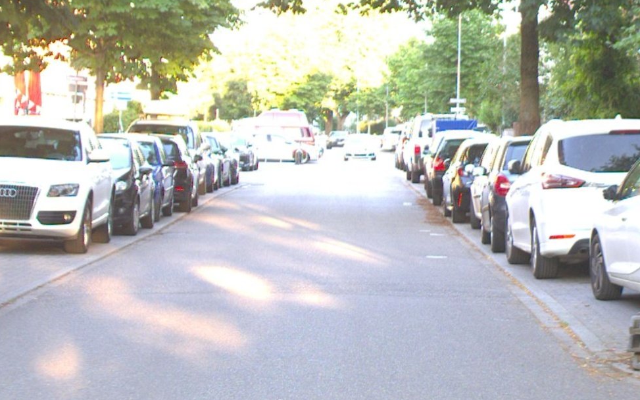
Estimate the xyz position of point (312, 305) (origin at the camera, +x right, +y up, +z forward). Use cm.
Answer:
(-6, -89, 1926)

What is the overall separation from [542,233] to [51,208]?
255 inches

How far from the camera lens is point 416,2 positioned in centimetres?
4539

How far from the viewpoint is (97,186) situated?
28.0 meters

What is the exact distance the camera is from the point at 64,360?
15.4 meters

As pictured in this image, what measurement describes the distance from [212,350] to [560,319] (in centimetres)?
419

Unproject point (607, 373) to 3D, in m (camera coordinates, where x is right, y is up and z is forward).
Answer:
(1.90, -1.14, 14.88)

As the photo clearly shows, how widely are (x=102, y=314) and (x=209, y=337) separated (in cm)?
210

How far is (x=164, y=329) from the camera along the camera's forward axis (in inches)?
680

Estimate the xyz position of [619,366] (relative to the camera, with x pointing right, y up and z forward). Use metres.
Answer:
(2.05, -1.13, 15.35)

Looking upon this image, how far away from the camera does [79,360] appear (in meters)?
15.4

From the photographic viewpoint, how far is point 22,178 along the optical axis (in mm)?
27693

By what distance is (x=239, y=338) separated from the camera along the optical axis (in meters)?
16.6

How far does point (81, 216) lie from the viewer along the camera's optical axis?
27863mm

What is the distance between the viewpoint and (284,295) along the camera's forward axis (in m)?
20.7
